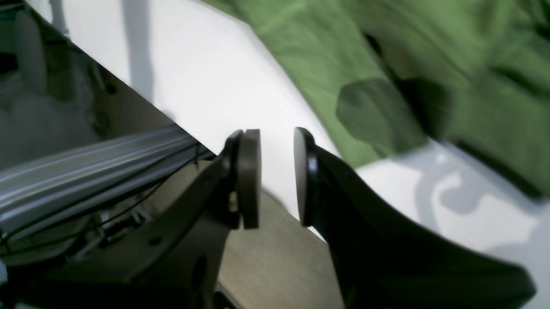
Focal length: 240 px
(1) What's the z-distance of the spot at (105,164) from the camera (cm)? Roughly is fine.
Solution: The depth is 33 centimeters.
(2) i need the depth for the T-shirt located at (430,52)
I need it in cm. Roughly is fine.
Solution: Looks like 15 centimeters.
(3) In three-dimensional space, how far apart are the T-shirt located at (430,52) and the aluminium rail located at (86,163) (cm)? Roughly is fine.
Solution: The distance is about 40 centimeters.
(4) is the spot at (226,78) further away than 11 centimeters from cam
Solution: yes
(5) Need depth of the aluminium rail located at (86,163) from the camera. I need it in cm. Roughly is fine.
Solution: 32 centimeters.
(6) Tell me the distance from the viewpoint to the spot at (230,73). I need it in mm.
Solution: Roughly 242 millimeters from the viewpoint.
